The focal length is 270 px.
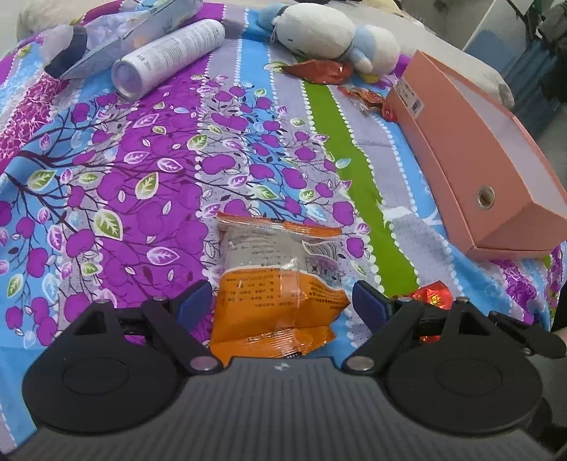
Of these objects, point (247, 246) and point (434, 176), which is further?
point (434, 176)

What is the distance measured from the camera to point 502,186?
0.654ft

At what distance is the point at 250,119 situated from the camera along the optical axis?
0.284 m

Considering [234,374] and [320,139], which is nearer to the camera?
[234,374]

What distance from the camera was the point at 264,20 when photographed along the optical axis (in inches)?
14.65

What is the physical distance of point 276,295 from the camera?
137 millimetres

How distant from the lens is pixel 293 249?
0.523 ft

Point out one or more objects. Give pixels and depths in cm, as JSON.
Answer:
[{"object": "white spray can", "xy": [170, 57], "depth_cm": 25.6}, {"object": "blue-white pouch", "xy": [117, 39], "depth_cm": 20.6}, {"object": "open pink box", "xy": [482, 153], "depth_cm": 22.4}]

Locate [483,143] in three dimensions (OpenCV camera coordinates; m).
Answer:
(0.220, -0.087, 0.221)

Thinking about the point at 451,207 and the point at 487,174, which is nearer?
the point at 487,174

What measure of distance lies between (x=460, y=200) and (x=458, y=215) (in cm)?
1.7

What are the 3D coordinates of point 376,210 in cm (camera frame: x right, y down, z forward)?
(9.2, -1.2, 25.3)

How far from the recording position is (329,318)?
0.149 meters

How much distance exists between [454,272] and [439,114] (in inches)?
8.01

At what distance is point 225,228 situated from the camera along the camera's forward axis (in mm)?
171

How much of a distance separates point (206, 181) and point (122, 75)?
183 mm

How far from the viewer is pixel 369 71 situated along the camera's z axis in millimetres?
389

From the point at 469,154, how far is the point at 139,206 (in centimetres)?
33.6
